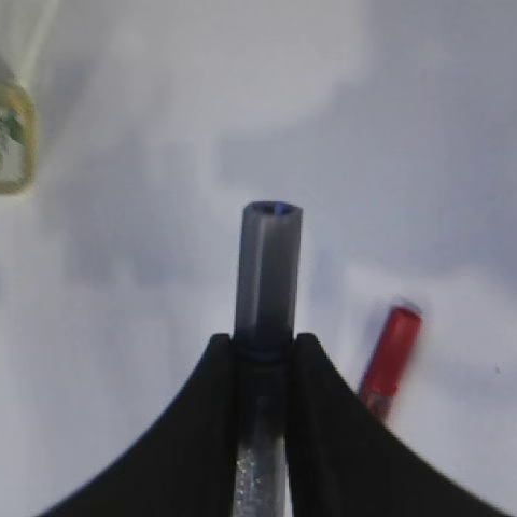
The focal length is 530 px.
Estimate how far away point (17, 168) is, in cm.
29.4
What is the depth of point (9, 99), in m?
0.290
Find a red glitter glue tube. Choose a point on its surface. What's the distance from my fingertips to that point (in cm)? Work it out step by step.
Where the fingertips would meet: pixel (260, 348), depth: about 12.1 cm
Red glitter glue tube: pixel (403, 325), depth: about 20.3 cm
Forward = object depth - fingertip depth = 20.3 - 12.1 = 8.2 cm
Right of the fingertips: about 5.4 cm
Down from the fingertips: about 0.8 cm
Straight-line distance = sqrt(forward^2 + right^2 + down^2) = sqrt(8.2^2 + 5.4^2 + 0.8^2) = 9.9 cm
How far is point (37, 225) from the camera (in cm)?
31.0
